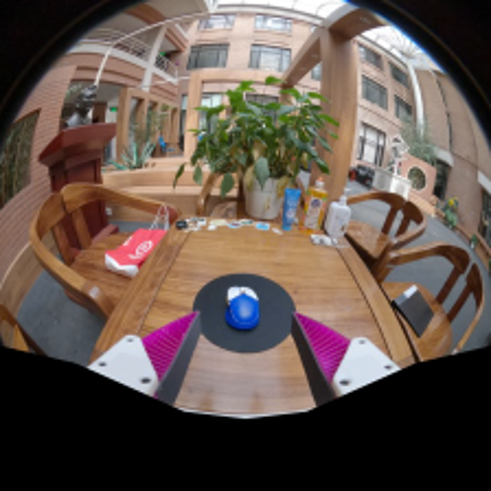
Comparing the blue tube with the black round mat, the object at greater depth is the blue tube.
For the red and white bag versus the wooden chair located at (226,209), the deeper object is the wooden chair.
